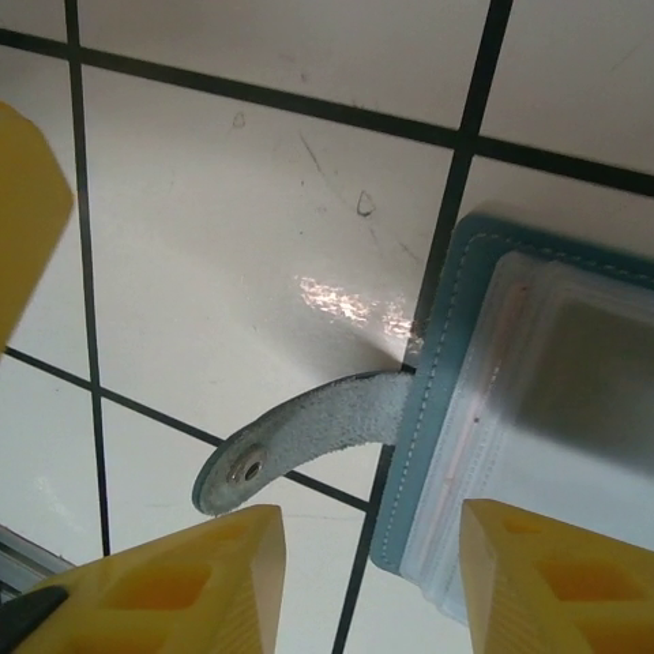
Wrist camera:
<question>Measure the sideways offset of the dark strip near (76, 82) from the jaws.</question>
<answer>Best guess: 7.3 centimeters left.</answer>
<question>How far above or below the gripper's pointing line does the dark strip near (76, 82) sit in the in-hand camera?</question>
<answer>Roughly 6.9 centimeters up.</answer>
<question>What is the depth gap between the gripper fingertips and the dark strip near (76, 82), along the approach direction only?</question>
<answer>8.0 centimeters or so.</answer>
